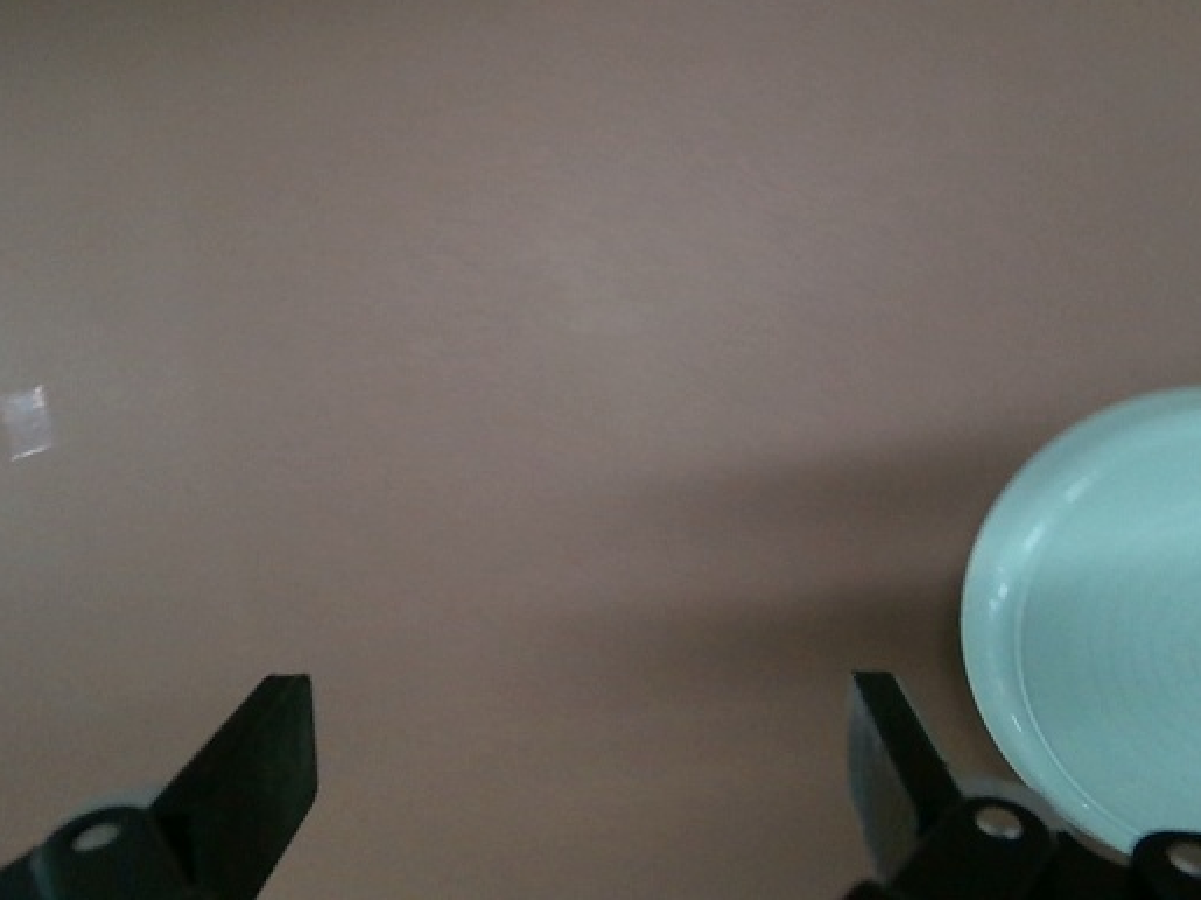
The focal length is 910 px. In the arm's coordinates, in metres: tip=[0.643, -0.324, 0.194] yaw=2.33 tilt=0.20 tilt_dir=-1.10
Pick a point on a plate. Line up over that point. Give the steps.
Plate: pixel (1171, 591)
Spot straight below the gripper: (707, 487)
Offset right in the image ≈ 0.164 m
Offset up in the image ≈ -0.032 m
Image right, in the arm's axes = (cos(yaw), sin(yaw)) = (cos(2.33), sin(2.33)) = (-0.688, 0.725)
Image up, in the arm's axes = (-sin(yaw), cos(yaw)) = (-0.725, -0.688)
Move = offset right * image right + offset up * image up = 0.164 * (-0.688, 0.725) + (-0.032) * (-0.725, -0.688) = (-0.090, 0.141) m
Goal = tip + move = (0.643, -0.324) + (-0.090, 0.141) = (0.553, -0.183) m
Length of the move = sqrt((-0.090)^2 + 0.141^2) = 0.167 m
Lined up before moving (within 0.02 m)? 0.167 >= 0.02, so no
